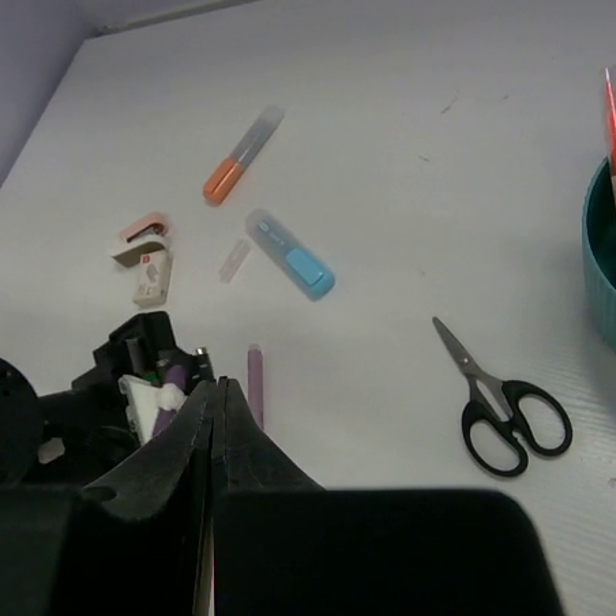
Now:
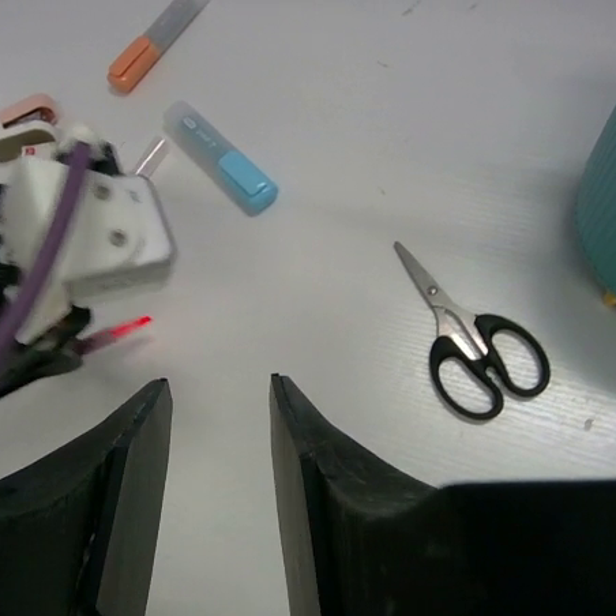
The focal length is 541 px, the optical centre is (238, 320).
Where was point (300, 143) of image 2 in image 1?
[354, 235]
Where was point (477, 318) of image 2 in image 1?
[504, 384]
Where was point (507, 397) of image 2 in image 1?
[532, 456]
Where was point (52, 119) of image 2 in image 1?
[162, 230]
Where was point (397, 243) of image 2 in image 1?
[435, 318]
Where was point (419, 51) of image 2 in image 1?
[455, 142]
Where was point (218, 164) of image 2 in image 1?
[285, 259]
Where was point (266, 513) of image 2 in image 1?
hidden
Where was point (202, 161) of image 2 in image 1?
[275, 256]
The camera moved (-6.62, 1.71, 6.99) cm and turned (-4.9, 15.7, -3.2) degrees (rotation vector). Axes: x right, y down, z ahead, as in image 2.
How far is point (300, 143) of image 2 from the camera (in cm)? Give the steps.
In image 1: (354, 235)
Lens distortion: small
Corrected for the turn = (354, 235) rotated by (4.9, -15.7, 3.2) degrees = (210, 191)
Shift in x = 210 - 300 = -90 px
Pixels from centre = 210 - 238 = -28 px
Depth = (focal length * move right - pixels from centre * move ahead) / shift = (541 * (-6.62) - (-28) * 6.99) / (-90) = (-3581.42 - (-195.72)) / (-90) = -3385.7 / (-90) = 37.6 cm
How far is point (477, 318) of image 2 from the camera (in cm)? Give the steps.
In image 1: (504, 384)
Lens distortion: small
Corrected for the turn = (504, 384) rotated by (4.9, -15.7, 3.2) degrees = (335, 343)
Shift in x = 335 - 477 = -142 px
Pixels from centre = 335 - 238 = 97 px
Depth = (focal length * move right - pixels from centre * move ahead) / shift = (541 * (-6.62) - 97 * 6.99) / (-142) = (-3581.42 - 678.03) / (-142) = -4259.45 / (-142) = 30.0 cm
